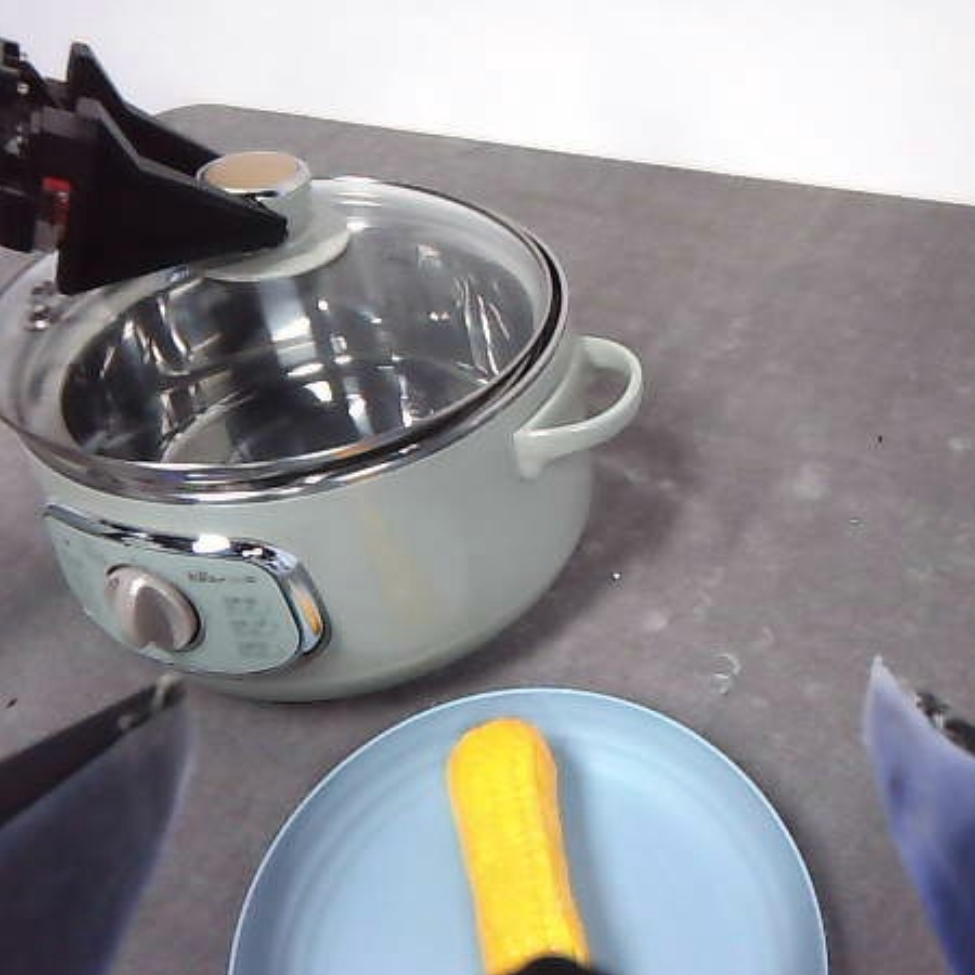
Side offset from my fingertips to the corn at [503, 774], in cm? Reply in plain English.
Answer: Roughly 1.2 centimetres to the left for the corn.
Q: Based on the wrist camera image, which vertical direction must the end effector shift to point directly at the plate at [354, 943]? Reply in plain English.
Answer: Shift down, then it points at the plate.
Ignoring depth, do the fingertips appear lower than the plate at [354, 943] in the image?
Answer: No.
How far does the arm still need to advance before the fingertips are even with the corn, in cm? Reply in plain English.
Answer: Roughly 18.5 centimetres.
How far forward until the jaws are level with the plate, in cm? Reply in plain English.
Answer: 15.9 centimetres in the pointing direction.
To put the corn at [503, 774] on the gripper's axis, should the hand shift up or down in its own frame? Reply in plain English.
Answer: You'd move down.
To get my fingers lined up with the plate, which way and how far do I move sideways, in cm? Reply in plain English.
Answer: 6.6 centimetres to the left or so.
